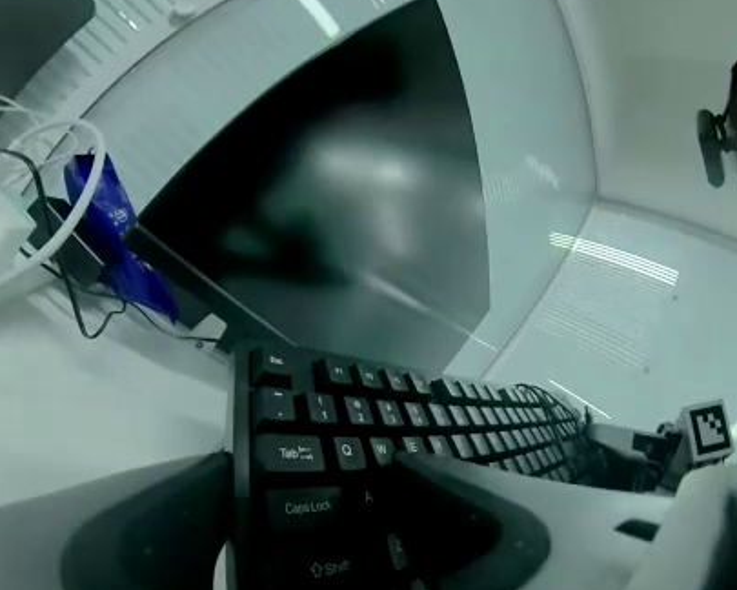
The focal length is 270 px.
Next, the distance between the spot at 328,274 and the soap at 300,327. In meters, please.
Not in this picture.
What's the depth of the spot at 406,110 in this frame, in meters?
0.249m.
What is the depth value of the spot at 150,204, in meters?
0.132m.
Locate the keyboard and estimate the distance from the camera (meters).
317,558, 0.072m
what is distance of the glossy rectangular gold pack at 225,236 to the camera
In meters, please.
Not visible.
